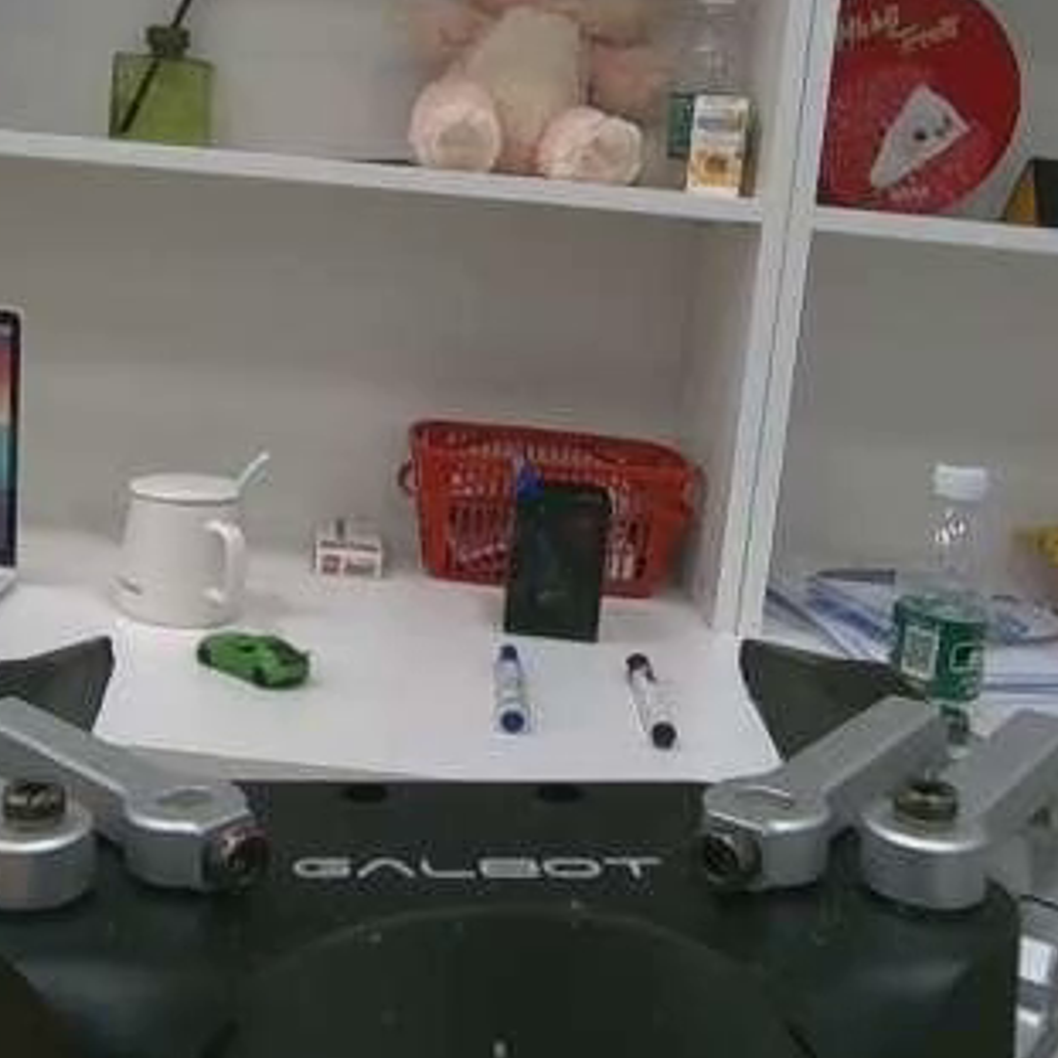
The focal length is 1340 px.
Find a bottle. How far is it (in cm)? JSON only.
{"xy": [709, 69], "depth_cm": 106.1}
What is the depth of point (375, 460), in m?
1.260
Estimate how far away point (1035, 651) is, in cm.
101.2
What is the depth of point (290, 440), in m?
1.257
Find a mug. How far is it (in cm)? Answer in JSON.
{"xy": [182, 573], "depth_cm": 91.7}
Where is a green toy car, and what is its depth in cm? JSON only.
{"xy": [256, 658], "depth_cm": 82.6}
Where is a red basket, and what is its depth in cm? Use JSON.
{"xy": [460, 467], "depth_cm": 107.4}
